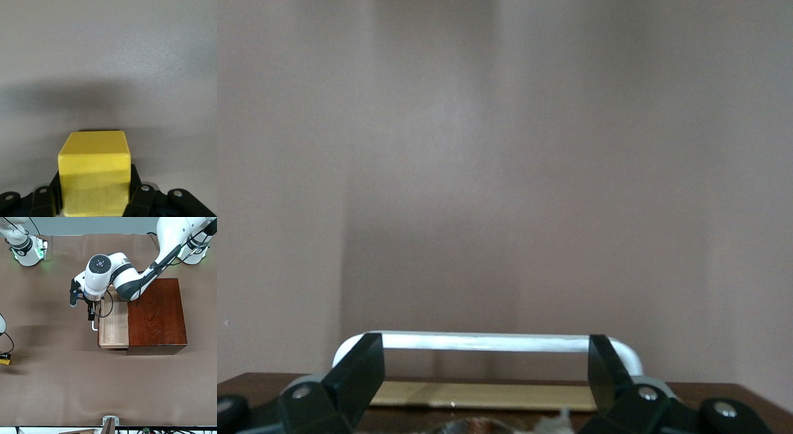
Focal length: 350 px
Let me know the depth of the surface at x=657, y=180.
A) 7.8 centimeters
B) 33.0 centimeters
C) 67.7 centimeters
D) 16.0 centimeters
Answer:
B
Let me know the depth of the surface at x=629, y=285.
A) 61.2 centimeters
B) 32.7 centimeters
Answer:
B
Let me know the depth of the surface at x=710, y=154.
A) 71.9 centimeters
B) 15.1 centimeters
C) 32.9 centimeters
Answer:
C
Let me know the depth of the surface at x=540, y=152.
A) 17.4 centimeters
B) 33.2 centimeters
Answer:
B
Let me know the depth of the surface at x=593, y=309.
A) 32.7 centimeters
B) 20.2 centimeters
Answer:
A
